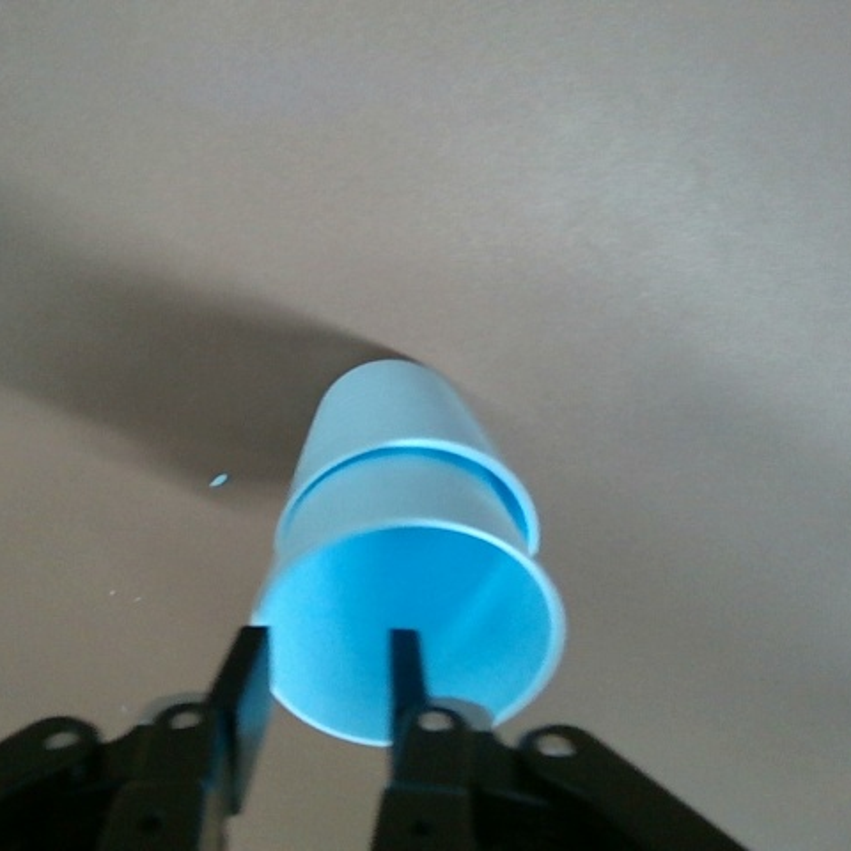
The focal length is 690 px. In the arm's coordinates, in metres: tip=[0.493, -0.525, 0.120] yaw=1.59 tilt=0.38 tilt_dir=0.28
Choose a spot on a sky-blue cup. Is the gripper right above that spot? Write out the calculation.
Sky-blue cup: at (406, 523)
Spot straight below the gripper: (325, 663)
Offset right in the picture ≈ 0.019 m
Offset up in the picture ≈ 0.046 m
Picture right, in the arm's axes = (cos(yaw), sin(yaw)) = (cos(1.59), sin(1.59)) = (-0.019, 1.000)
Picture up, in the arm's axes = (-sin(yaw), cos(yaw)) = (-1.000, -0.019)
Move = offset right · picture right + offset up · picture up = 0.019 · (-0.019, 1.000) + 0.046 · (-1.000, -0.019) = (-0.046, 0.018) m
New position = tip + move = (0.493, -0.525) + (-0.046, 0.018) = (0.447, -0.507) m
Distance to move = √((-0.046)² + 0.018²) = 0.049 m
Lined up (within 0.02 m)? 0.049 ≥ 0.02, so no
